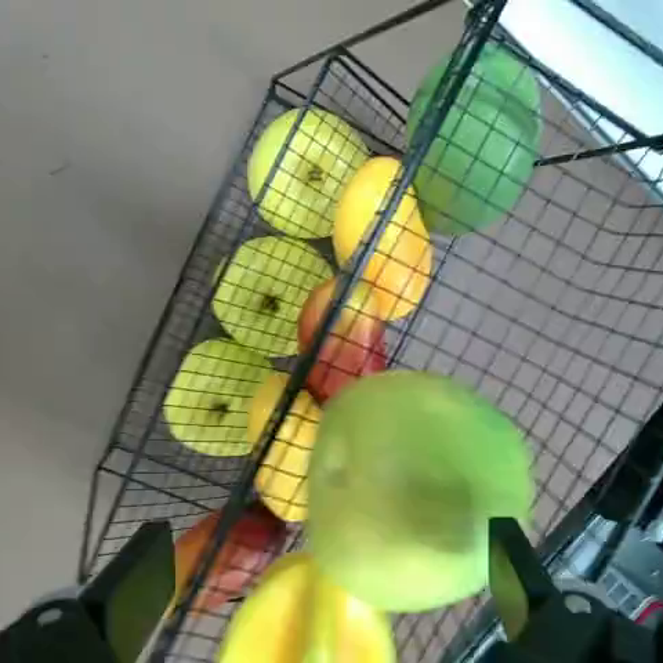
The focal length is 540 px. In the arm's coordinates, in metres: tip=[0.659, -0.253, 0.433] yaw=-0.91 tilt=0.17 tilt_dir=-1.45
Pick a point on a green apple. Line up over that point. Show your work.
Green apple: pixel (419, 484)
Spot straight below the gripper: (330, 487)
Error right in the image ≈ 0.026 m
Error up in the image ≈ 0.006 m
Image right, in the arm's axes = (cos(yaw), sin(yaw)) = (cos(-0.91), sin(-0.91)) = (0.614, -0.790)
Image up, in the arm's axes = (-sin(yaw), cos(yaw)) = (0.790, 0.614)
Move = error right * image right + error up * image up = 0.026 * (0.614, -0.790) + 0.006 * (0.790, 0.614) = (0.021, -0.017) m
New position = tip + move = (0.659, -0.253) + (0.021, -0.017) = (0.680, -0.270) m
Length of the move = sqrt(0.021^2 + (-0.017)^2) = 0.027 m
Lined up to begin with (within 0.02 m)? 0.027 >= 0.02, so no
